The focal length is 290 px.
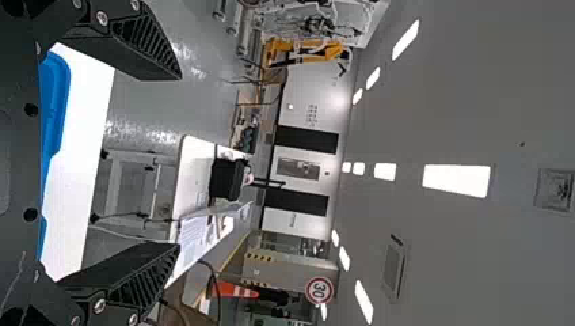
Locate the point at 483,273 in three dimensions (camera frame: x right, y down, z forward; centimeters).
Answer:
(155.2, 89.2, 231.1)

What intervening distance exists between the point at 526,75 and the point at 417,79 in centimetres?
218.7

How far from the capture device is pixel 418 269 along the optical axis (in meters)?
3.383

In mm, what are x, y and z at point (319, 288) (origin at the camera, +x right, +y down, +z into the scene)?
(538, 2192, 5043)

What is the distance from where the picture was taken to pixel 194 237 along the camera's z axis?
1.355 m

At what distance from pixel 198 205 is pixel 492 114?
2519 millimetres

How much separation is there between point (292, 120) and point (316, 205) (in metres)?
2.450

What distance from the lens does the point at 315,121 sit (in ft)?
26.402

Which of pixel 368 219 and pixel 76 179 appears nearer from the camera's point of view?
pixel 76 179

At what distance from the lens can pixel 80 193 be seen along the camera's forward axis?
0.528 metres

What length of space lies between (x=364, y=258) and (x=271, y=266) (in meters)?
2.888

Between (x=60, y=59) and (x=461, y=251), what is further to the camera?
(x=461, y=251)

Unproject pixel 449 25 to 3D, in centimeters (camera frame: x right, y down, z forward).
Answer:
(195.7, -165.4, 352.8)

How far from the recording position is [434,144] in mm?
3451

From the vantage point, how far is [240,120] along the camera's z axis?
4872mm

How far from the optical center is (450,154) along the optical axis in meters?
3.062

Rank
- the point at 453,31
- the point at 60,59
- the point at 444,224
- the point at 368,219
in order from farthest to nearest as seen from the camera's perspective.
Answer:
the point at 368,219 > the point at 453,31 > the point at 444,224 > the point at 60,59

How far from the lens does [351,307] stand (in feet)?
19.158

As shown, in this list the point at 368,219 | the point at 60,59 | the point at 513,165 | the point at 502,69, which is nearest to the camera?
the point at 60,59

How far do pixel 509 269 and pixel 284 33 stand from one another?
12.865 feet

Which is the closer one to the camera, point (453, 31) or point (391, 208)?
point (453, 31)

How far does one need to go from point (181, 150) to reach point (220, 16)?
2.589 m

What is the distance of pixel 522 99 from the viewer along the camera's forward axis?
2172 millimetres
